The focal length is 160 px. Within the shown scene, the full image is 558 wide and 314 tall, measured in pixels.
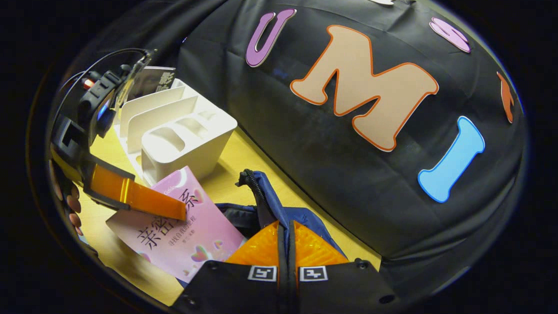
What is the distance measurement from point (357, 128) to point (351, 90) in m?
0.123

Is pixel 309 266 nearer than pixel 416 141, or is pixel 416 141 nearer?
pixel 309 266

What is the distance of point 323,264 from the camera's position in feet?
0.231

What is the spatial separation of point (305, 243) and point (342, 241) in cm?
53.6

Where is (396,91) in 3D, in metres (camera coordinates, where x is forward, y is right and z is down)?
(0.294, 0.297, -0.187)

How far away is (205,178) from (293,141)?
331mm

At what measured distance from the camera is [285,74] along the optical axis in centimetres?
46.9

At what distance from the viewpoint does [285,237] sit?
109 millimetres

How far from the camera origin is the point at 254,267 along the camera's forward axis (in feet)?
0.217

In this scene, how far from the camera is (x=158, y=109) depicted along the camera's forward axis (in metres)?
0.318

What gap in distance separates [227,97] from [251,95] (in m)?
0.155

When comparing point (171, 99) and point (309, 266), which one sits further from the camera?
point (171, 99)

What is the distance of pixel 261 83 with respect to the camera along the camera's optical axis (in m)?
0.541

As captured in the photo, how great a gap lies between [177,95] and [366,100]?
0.580 meters

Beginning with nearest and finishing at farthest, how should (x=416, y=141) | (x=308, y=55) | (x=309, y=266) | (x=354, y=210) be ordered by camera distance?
(x=309, y=266) → (x=416, y=141) → (x=308, y=55) → (x=354, y=210)

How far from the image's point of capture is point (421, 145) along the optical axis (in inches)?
11.91

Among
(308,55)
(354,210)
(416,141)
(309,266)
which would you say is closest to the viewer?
(309,266)

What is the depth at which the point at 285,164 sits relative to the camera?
2.094 ft

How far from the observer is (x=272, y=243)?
0.326ft

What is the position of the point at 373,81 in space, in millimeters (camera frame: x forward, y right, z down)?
(320, 244, -222)

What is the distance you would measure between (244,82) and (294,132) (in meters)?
0.317

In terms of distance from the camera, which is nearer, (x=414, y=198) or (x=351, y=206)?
(x=414, y=198)

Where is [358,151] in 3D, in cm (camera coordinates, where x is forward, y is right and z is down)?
(43.1, 23.2, -1.8)
